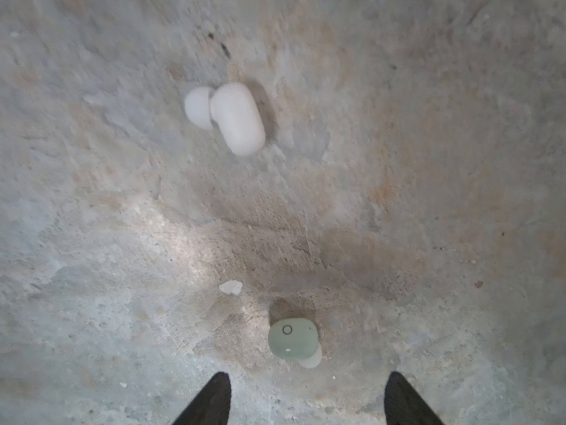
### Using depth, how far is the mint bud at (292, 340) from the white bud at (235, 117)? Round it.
9 centimetres

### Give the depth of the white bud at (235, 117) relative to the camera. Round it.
9 centimetres

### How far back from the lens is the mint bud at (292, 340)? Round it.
12 centimetres

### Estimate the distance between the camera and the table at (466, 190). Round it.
11 centimetres

